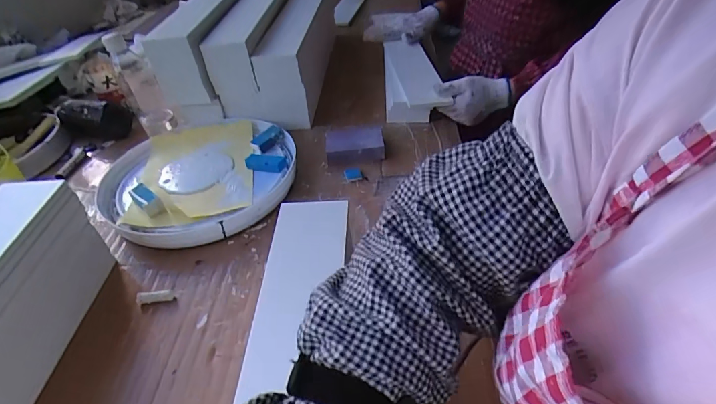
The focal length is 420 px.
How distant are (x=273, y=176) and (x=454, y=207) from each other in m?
0.475

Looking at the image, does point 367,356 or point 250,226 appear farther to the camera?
point 250,226

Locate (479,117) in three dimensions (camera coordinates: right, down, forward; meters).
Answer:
(0.235, -0.164, 0.810)

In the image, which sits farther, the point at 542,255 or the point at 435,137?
the point at 435,137

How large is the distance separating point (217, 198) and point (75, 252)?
19.3 centimetres

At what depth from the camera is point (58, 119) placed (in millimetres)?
878

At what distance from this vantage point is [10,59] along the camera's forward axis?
1.097m

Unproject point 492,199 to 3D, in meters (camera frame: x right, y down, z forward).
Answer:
(0.077, -0.001, 0.238)

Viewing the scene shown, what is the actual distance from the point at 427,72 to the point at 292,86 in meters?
0.421

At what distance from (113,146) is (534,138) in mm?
862

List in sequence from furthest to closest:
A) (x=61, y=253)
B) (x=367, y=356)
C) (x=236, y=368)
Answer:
(x=61, y=253) > (x=236, y=368) > (x=367, y=356)

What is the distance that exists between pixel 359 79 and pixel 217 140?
1.766 feet

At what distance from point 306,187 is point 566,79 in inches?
19.33

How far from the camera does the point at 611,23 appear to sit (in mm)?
215

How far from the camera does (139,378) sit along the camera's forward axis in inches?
18.27

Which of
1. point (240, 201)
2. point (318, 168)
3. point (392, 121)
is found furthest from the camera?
point (392, 121)

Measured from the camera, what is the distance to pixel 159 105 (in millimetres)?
827

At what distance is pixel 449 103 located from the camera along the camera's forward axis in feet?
2.524

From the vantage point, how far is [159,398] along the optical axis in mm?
436

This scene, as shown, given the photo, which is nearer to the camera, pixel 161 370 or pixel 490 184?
pixel 490 184

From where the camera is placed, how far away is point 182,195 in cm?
65.2

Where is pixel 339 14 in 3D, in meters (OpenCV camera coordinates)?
(-0.066, -0.668, 1.489)

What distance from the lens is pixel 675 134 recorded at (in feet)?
0.574
